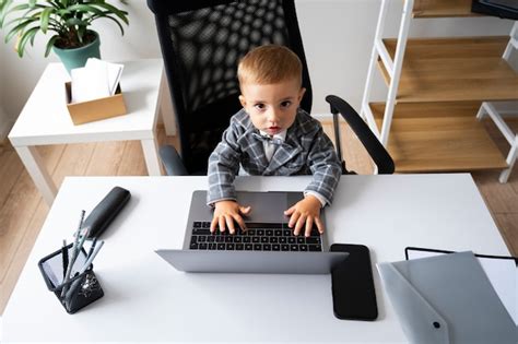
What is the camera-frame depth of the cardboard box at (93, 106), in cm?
142.6
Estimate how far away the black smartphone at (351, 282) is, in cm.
75.0
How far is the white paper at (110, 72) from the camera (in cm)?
149.5
